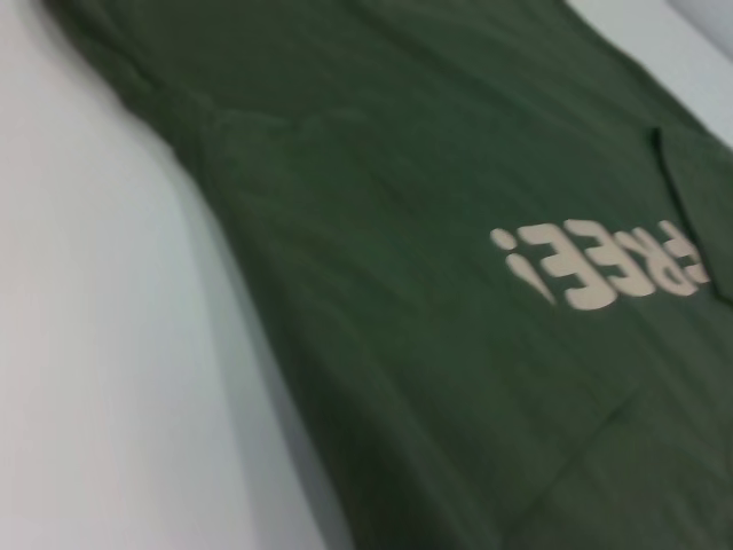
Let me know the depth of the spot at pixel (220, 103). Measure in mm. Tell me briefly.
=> Looking through the camera, the spot at pixel (220, 103) is about 301 millimeters away.
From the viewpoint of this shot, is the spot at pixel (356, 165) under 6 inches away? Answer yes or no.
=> No
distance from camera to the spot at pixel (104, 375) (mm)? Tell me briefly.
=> The camera is separated from the spot at pixel (104, 375) by 198 millimeters.
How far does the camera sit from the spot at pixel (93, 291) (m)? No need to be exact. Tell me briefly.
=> The estimated depth of the spot at pixel (93, 291) from the camera is 0.21 meters.
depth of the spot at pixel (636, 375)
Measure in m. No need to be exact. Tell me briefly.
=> Seen from the camera, the spot at pixel (636, 375) lies at a depth of 0.31 meters.
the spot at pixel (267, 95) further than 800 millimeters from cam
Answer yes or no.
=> No
